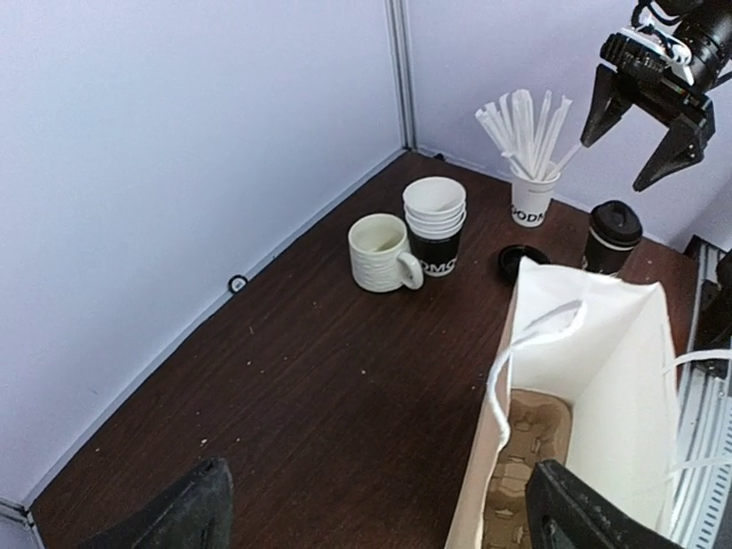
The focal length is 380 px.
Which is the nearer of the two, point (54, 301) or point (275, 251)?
point (54, 301)

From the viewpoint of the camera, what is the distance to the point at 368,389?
0.507 meters

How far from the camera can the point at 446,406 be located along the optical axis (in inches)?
18.74

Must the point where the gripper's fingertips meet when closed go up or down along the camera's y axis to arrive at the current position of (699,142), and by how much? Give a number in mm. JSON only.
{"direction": "up", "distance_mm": 172}

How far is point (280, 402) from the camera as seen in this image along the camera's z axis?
50.8 cm

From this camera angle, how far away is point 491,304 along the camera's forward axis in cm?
57.1

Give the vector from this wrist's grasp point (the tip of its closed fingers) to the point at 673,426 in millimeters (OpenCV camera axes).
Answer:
(179, 32, 82)

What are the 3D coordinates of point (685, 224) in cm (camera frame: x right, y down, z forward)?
(62.3, -12.4, 59.6)

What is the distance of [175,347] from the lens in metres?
0.602

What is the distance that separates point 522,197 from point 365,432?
46.3 centimetres

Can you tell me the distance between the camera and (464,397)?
481 millimetres

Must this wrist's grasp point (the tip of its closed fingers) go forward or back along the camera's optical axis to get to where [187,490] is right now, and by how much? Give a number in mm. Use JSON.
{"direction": "back", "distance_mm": 20}

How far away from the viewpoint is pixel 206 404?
1.696ft

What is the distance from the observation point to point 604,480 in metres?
0.249

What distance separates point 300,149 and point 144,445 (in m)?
0.580

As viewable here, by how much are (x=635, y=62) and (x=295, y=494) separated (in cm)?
54.5

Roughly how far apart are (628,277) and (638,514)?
1.641 feet

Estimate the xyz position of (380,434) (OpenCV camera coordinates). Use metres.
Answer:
(0.005, 0.187, 0.463)

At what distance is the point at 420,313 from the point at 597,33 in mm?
575

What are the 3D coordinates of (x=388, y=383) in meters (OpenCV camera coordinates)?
(0.016, 0.131, 0.509)

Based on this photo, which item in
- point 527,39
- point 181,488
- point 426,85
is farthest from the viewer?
point 426,85

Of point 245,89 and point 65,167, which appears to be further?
point 245,89

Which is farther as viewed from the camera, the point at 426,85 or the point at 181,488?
the point at 426,85

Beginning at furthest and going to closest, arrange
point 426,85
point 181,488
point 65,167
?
point 426,85, point 65,167, point 181,488

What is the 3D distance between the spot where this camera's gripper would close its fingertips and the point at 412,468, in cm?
37.7

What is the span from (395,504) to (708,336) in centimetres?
53.8

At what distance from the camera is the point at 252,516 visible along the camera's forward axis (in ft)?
1.326
